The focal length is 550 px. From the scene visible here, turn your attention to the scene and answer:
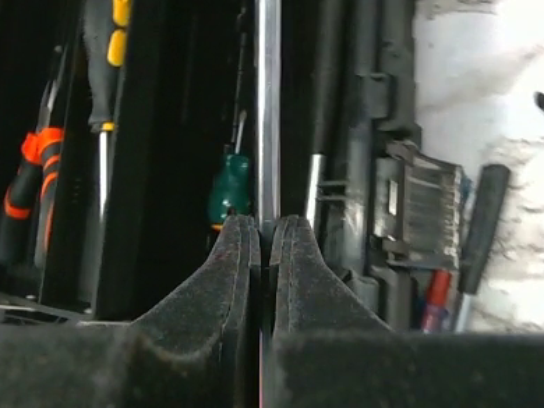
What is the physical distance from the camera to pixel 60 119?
384mm

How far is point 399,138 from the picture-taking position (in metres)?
0.275

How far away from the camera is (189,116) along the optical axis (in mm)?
418

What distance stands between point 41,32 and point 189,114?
0.404ft

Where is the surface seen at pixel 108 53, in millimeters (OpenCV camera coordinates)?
(-102, -94, 339)

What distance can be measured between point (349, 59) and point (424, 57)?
0.058 m

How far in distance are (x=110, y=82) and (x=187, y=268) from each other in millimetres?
148

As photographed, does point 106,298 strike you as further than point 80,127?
No

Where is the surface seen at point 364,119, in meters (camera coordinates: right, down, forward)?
(0.047, -0.044, 0.275)

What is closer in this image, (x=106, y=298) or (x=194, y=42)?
(x=106, y=298)

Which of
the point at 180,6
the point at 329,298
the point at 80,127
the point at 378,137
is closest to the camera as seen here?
the point at 329,298

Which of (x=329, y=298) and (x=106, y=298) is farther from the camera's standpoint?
(x=106, y=298)

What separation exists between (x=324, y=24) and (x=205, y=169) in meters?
0.145

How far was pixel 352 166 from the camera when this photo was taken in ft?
0.911

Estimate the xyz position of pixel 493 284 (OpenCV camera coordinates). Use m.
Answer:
(0.135, 0.049, 0.332)

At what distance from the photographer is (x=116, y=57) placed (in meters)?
0.340

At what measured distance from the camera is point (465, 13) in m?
0.360

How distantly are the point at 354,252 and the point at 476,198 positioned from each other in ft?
0.364

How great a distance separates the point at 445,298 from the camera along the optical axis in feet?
1.103

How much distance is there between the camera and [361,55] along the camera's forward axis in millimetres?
281

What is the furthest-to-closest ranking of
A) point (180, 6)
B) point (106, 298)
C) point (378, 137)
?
point (180, 6), point (106, 298), point (378, 137)

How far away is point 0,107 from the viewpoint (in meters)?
0.378
